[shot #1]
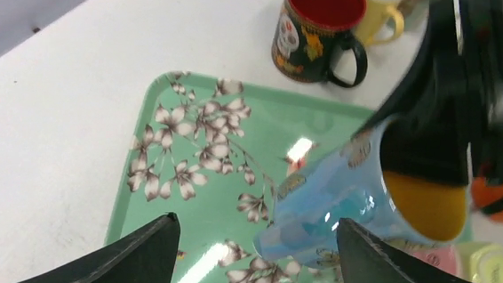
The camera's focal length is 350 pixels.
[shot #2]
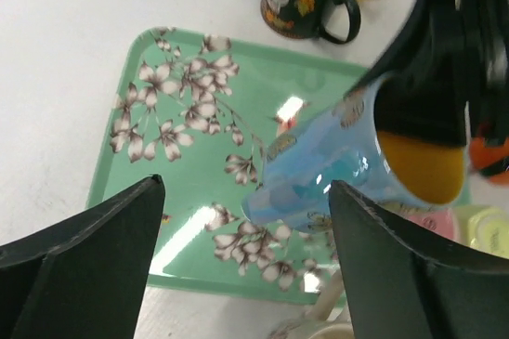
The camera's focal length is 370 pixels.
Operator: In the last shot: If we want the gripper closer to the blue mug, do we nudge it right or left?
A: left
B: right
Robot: B
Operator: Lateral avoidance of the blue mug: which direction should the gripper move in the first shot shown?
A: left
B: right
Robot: A
